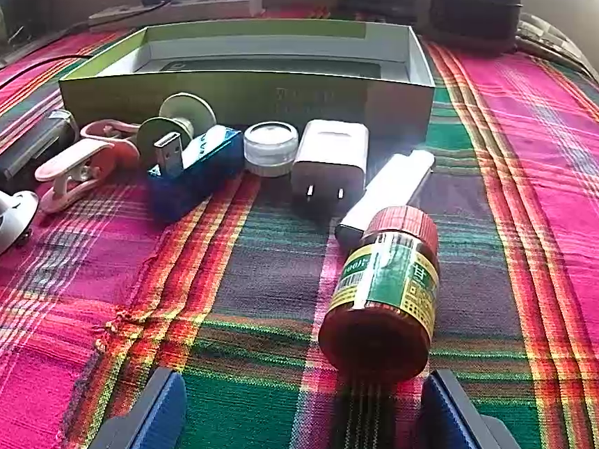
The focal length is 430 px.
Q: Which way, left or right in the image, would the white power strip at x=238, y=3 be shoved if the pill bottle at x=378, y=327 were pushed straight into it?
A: left
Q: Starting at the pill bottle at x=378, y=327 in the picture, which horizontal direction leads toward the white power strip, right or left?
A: left
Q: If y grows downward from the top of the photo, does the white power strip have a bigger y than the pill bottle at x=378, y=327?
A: no
